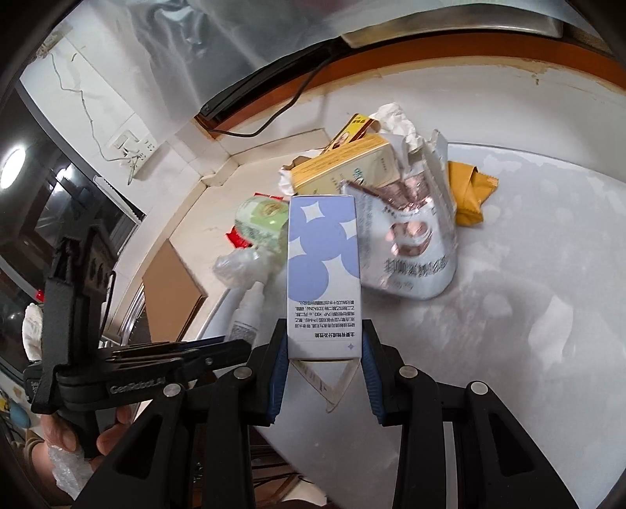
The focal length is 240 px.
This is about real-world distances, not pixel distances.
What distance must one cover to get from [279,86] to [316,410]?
466mm

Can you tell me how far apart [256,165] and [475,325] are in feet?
1.916

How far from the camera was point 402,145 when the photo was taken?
0.800ft

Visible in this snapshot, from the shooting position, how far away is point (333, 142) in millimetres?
309

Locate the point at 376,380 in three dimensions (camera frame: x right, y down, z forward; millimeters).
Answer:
(21, 41, 80)

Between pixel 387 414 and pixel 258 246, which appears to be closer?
pixel 387 414

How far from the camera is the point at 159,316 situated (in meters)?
0.380

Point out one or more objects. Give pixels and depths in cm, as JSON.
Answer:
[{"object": "box", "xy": [323, 274], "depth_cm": 11.9}]

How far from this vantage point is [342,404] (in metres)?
0.164

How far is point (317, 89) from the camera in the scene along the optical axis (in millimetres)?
309

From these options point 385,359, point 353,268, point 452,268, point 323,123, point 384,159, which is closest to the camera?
point 385,359

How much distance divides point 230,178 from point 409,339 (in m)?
0.633

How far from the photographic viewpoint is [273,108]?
1.280 feet

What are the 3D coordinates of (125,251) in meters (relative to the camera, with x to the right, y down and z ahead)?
(-0.726, -0.058, 0.690)

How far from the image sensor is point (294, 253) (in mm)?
122

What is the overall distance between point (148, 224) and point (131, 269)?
0.607ft

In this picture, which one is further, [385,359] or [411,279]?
[411,279]

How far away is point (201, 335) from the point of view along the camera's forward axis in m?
0.290
